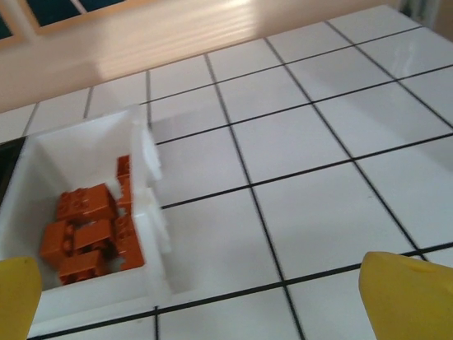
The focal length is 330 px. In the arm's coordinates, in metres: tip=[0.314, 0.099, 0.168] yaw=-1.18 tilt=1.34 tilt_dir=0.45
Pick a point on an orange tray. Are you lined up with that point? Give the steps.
Orange tray: pixel (83, 150)
Spot straight below the gripper: below the image
Offset right in the image ≈ -0.143 m
Offset up in the image ≈ 0.212 m
Image right, in the arm's axes = (cos(yaw), sin(yaw)) = (cos(-1.18), sin(-1.18)) = (0.381, -0.925)
Image up, in the arm's axes = (-sin(yaw), cos(yaw)) = (0.925, 0.381)
Move = offset right * image right + offset up * image up = -0.143 * (0.381, -0.925) + 0.212 * (0.925, 0.381) = (0.142, 0.213) m
Target = tip + move = (0.314, 0.099) + (0.142, 0.213) = (0.456, 0.312) m
Length of the move = sqrt(0.142^2 + 0.213^2) = 0.256 m
Lined up (within 0.02 m)? 0.256 >= 0.02, so no
